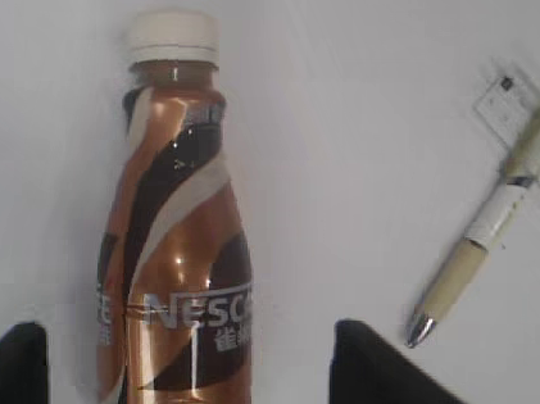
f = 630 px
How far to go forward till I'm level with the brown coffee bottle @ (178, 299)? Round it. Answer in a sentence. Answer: The fingertips would come level with the brown coffee bottle @ (178, 299) after a forward move of 8 cm.
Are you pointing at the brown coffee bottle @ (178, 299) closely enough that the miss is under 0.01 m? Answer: no
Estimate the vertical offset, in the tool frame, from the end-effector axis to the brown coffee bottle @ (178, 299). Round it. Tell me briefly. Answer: Go 3 cm down.
